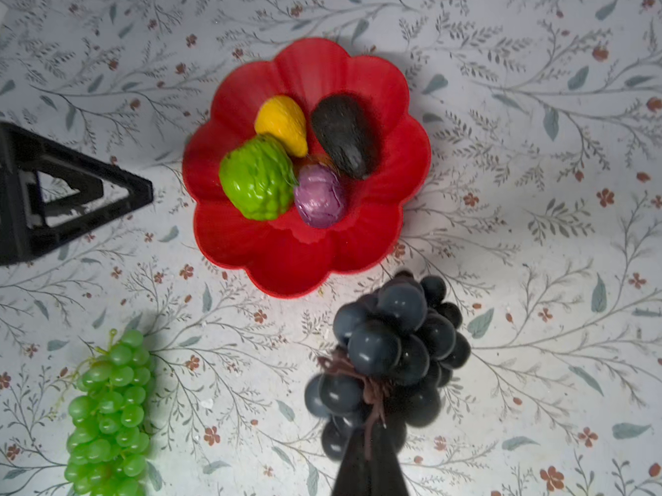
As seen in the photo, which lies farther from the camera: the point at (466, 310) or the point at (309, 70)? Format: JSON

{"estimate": "point at (309, 70)"}

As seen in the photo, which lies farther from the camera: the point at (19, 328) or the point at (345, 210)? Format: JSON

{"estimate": "point at (19, 328)"}

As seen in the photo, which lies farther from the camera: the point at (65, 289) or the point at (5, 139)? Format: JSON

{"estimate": "point at (65, 289)"}

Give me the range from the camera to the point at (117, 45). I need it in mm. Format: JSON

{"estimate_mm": 510}

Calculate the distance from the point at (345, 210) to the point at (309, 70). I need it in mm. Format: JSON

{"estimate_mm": 153}

